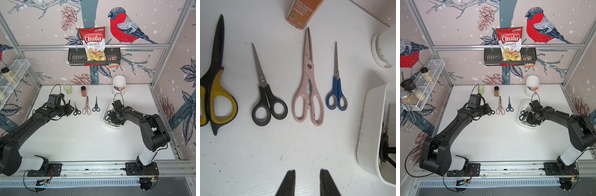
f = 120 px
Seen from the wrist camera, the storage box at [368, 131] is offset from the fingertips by 6.0 inches right.
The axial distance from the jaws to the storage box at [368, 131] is 7.4 inches.
